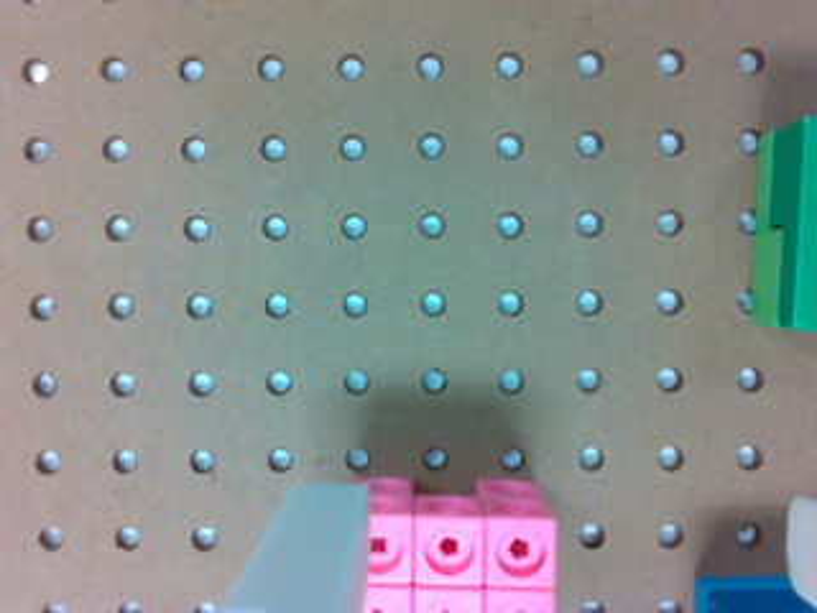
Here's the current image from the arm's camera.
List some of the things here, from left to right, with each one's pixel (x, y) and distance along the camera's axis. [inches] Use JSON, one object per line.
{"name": "pink plastic cube block", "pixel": [391, 499], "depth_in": 9.0}
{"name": "pink plastic cube block", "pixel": [450, 529], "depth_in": 8.5}
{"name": "pink plastic cube block", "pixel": [519, 522], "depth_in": 8.4}
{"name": "green plastic block", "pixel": [785, 264], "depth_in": 9.0}

